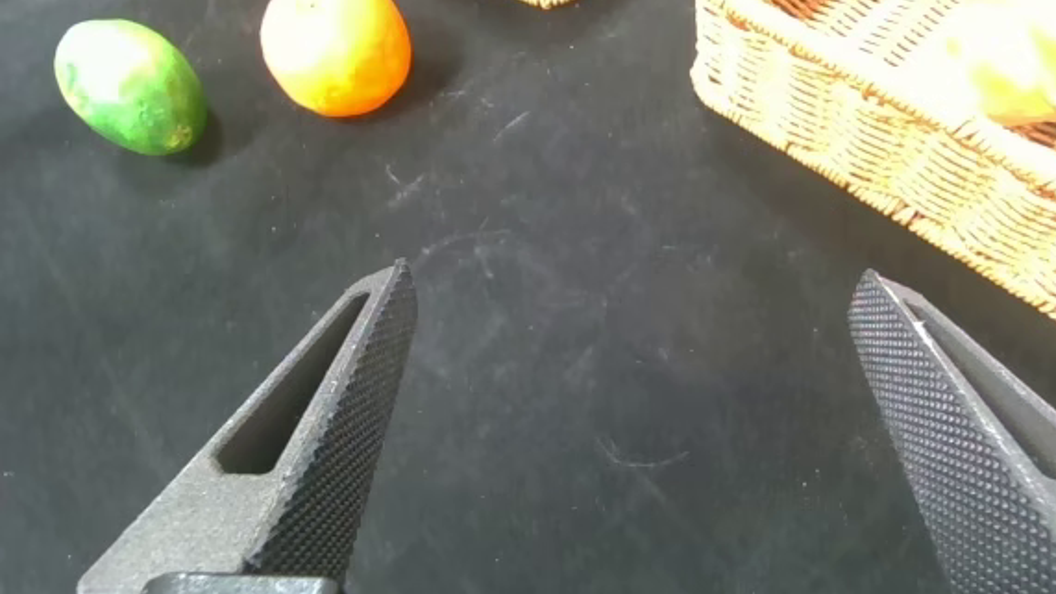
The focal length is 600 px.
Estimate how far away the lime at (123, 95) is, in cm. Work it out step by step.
True span ≈ 6.3 cm
Opposite edges: (96, 132), (166, 39)
Span in the image = √((166 - 96)² + (132 - 39)²) = 116 px
Distance = focal length × true span / span in the image = 600 × 6.3 / 116 = 32.6 cm
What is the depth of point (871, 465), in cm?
22.4
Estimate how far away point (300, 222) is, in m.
0.32
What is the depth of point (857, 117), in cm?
22.7
